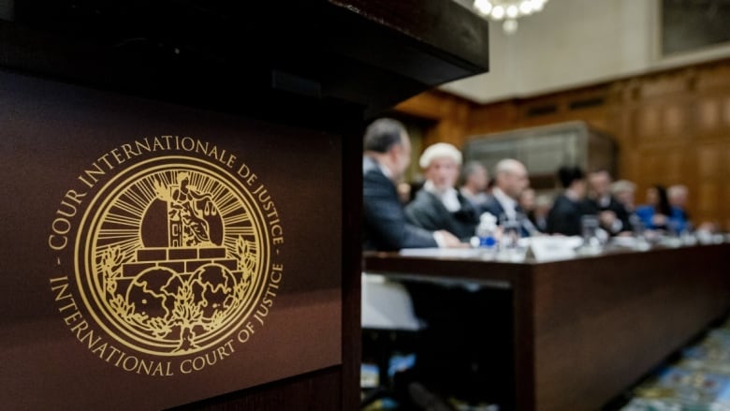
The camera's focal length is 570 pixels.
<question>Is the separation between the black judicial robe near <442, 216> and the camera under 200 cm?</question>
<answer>No.</answer>
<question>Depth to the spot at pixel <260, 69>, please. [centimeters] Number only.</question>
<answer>102.3</answer>
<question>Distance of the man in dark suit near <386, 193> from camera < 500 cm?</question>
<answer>Yes.</answer>
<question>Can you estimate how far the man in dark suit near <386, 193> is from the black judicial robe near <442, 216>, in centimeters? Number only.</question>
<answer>69.5</answer>
